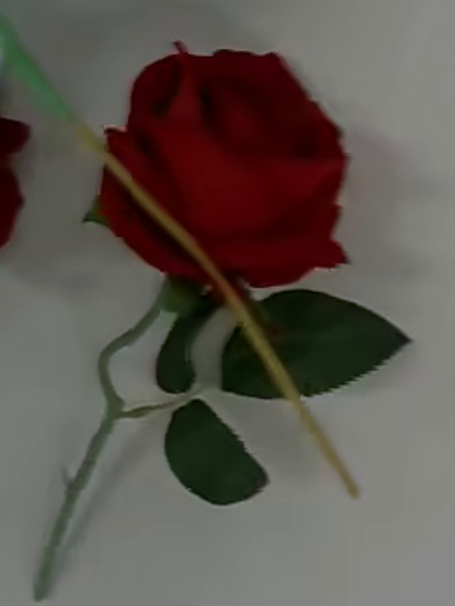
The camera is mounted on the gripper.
What distance separates the point at (336,248) from the camera? Give it in centimetres. Just the number.
20.6
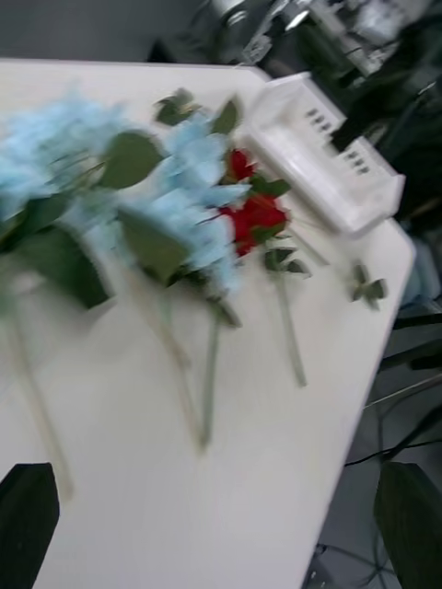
What distance separates the point at (244,32) from the camera? Give it in centimetres. Just the number.
194.5
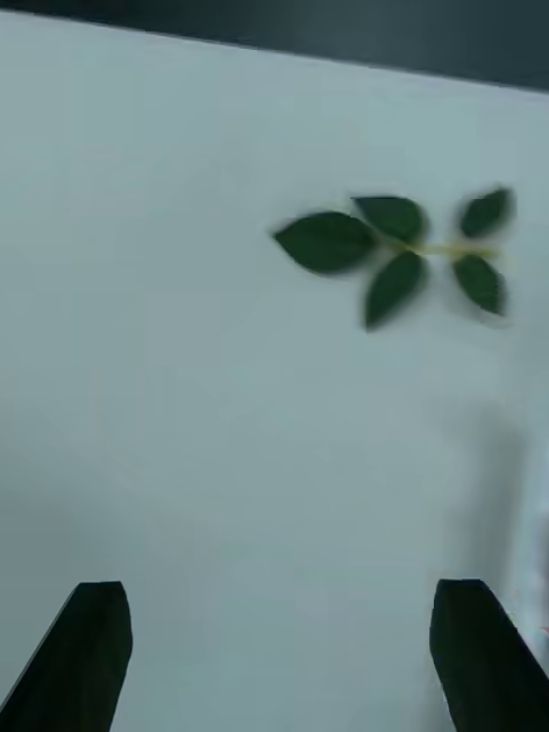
What distance separates the point at (439,326) from the camera? Give it in centimetres. Just the number.
29.4
